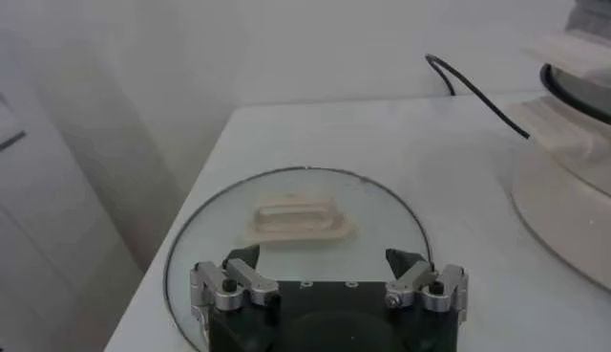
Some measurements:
- The point at (48,72) from the point at (179,318), distance (meters)? Round it. Answer in a sentence.
- It comes to 0.63 metres.
- Please report the distance between the lens and the point at (83,330). Give it in meters. Round it. Tell me briefly.
- Approximately 0.59 metres.
- What is the depth value of the point at (44,254) (meters)? Round it. Tell me briefly.
- Roughly 0.52 metres.
- Is the point at (516,200) nearer the camera than the point at (179,318) is? (Y/N)
- N
- Depth to the point at (48,72), please. Give it in meters. Round it. Tell me briefly.
- 0.63 metres.
- Give the 3D distance separating the point at (259,63) and the point at (530,89). Give it in meters. Round it. Tell me briefly.
- About 0.55 metres, straight-line.
- what is distance of the point at (259,63) to the camera
Give it in meters. Round it. Tell me briefly.
- 0.61 metres, roughly.
- What's the depth of the point at (530,89) in this frame (meters)? Round it. Tell me briefly.
- Estimated at 0.64 metres.
